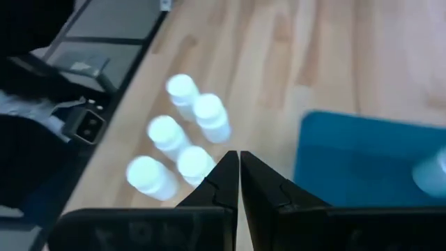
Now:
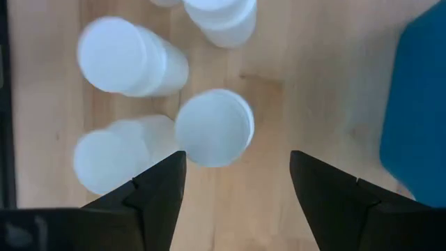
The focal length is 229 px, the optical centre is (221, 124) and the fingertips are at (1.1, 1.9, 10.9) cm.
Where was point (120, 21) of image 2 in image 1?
[169, 117]
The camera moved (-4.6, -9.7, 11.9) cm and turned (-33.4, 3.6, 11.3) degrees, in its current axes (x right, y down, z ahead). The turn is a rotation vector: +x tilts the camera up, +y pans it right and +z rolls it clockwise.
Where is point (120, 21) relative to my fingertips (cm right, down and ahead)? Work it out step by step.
Same point in image 1: (169, 117)
Lens distortion: small
With the camera's turn undone = (169, 117) rotated by (33.4, -3.6, -11.3) degrees = (125, -22)
Disparity in y = -22 - 21 = -43 px
Pixels from centre = -22 - 124 = -146 px
Depth = (focal length * move down - pixels from centre * move ahead) / disparity = (229 * (-9.7) - (-146) * 11.9) / (-43) = (-2221.3 - (-1737.4)) / (-43) = -483.9 / (-43) = 11.3 cm
Right of the camera = (x - centre x) * depth / focal length = (120 - 221) * 11.3 / 229 = -5.0 cm
Down from the camera = (y - centre y) * depth / focal length = (21 - 124) * 11.3 / 229 = -5.1 cm
From the fingertips = (right, down, depth) - fingertips = (-5.0, -5.1, 11.3) - (1.1, 1.9, 10.9) = (-6.1, -7.0, 0.4) cm
Would the fingertips close on that exact spot? no
